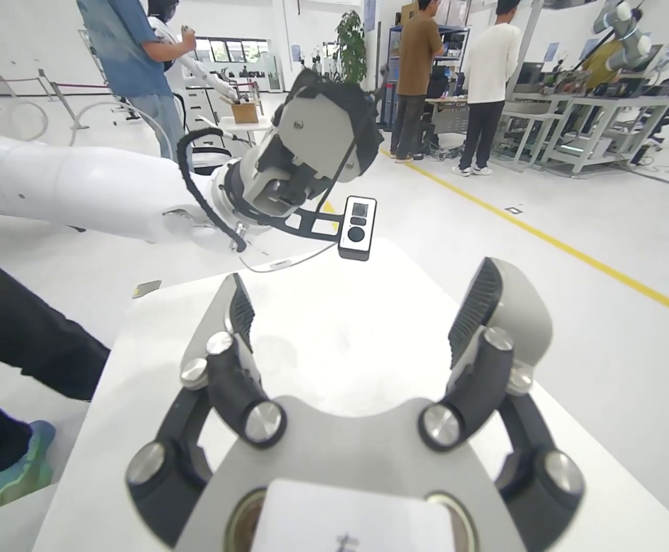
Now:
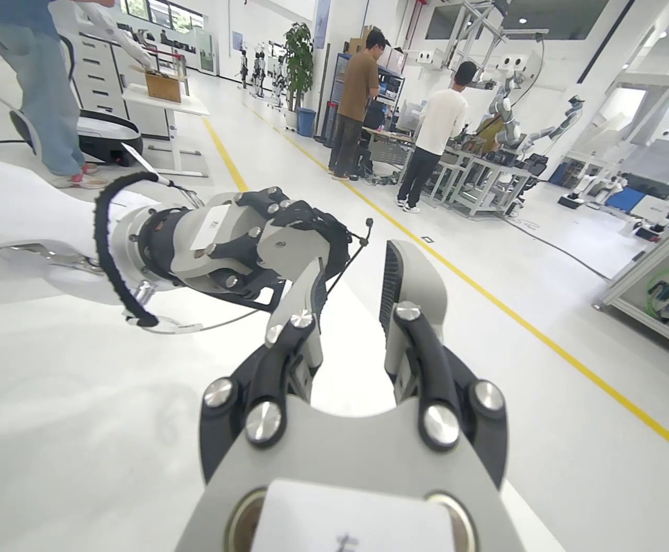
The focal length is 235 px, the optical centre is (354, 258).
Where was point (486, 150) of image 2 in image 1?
[593, 84]
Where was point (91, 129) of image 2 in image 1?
[201, 161]
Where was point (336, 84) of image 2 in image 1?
[392, 62]
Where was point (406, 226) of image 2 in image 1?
[485, 199]
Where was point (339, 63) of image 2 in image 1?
[392, 38]
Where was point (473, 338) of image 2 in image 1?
[587, 323]
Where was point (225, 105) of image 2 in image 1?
hidden
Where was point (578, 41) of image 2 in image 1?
out of view
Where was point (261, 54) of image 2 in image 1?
[317, 58]
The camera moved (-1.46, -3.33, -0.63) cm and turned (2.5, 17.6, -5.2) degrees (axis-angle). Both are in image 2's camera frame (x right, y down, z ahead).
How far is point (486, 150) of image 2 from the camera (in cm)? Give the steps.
In image 1: (593, 84)
Lens distortion: small
With the camera's turn undone = (593, 84) rotated by (-2.5, -17.6, 5.2) degrees = (485, 148)
Disparity in y = 148 - 150 = -2 px, too small to triangulate
Estimated depth ≈ 337.8 cm
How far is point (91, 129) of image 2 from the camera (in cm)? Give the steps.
In image 1: (201, 161)
Lens distortion: small
With the camera's turn undone = (201, 161) rotated by (-2.5, -17.6, 5.2) degrees = (87, 124)
Disparity in y = 124 - 129 = -5 px, too small to triangulate
Estimated depth ≈ 185.7 cm
